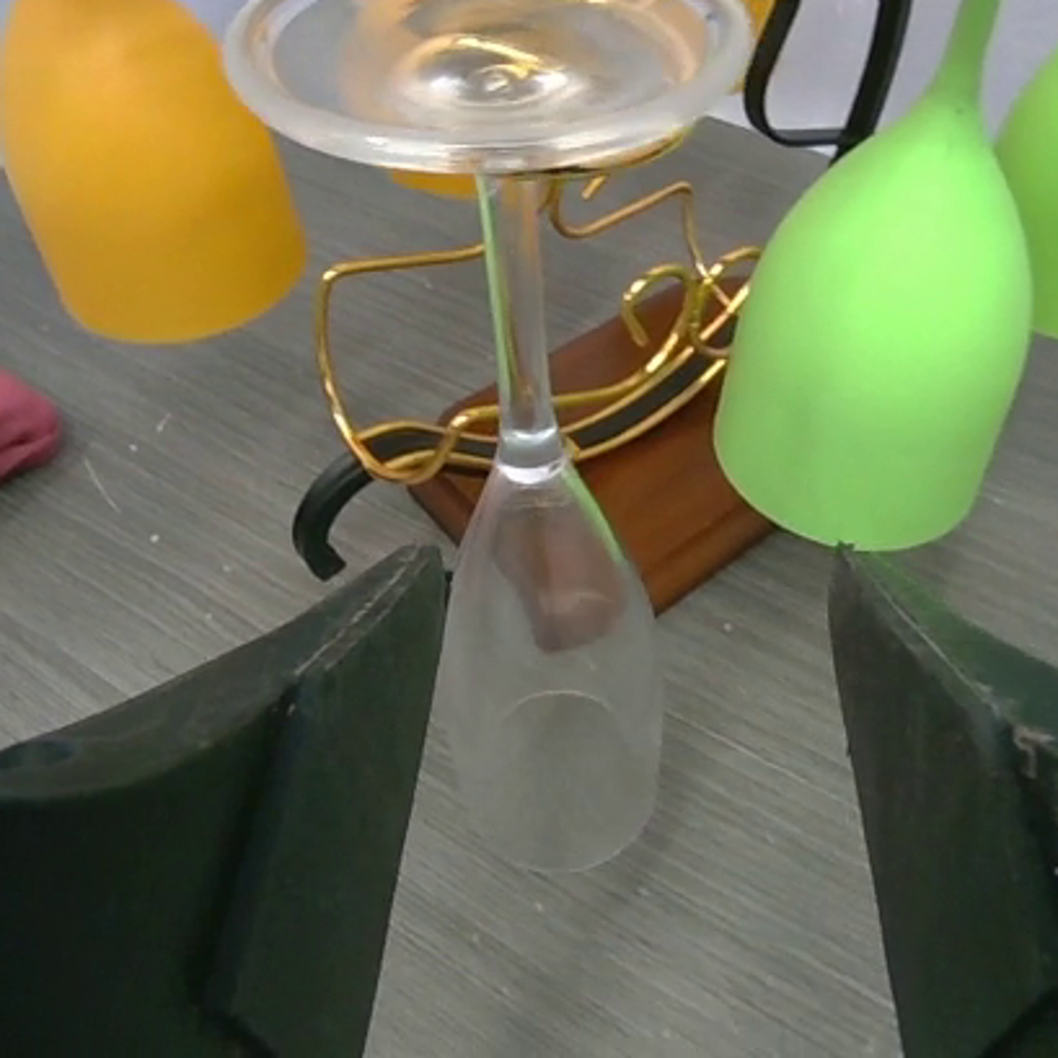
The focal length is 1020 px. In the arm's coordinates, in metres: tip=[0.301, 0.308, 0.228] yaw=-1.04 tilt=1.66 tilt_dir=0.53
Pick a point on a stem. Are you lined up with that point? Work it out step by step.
Stem: pixel (534, 443)
Going straight down, the gripper lands at: (627, 1017)
Error right in the picture ≈ -0.018 m
Error up in the picture ≈ 0.040 m
Picture right, in the arm's axes = (cos(yaw), sin(yaw)) = (cos(-1.04), sin(-1.04)) = (0.506, -0.862)
Picture up, in the arm's axes = (-sin(yaw), cos(yaw)) = (0.862, 0.506)
Move = error right × picture right + error up × picture up = -0.018 × (0.506, -0.862) + 0.040 × (0.862, 0.506) = (0.025, 0.036) m
New position = tip + move = (0.301, 0.308) + (0.025, 0.036) = (0.326, 0.344) m
Length of the move = √(0.025² + 0.036²) = 0.044 m
Lined up (within 0.02 m)? 0.044 ≥ 0.02, so no
